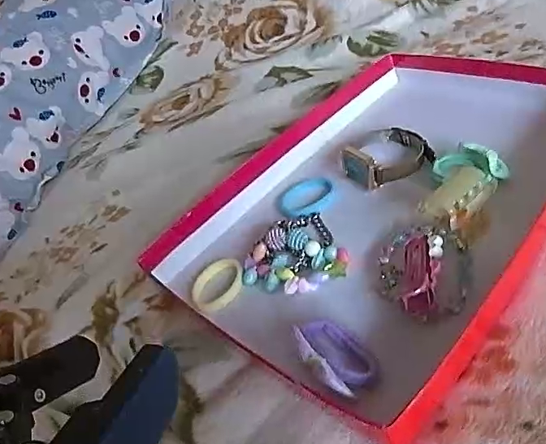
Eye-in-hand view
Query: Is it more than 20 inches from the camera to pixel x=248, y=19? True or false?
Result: True.
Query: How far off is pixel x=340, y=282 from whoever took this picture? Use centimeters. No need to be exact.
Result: 28 centimeters.
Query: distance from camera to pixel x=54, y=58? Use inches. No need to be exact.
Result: 27 inches.
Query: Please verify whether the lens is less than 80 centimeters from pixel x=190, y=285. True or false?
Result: True.
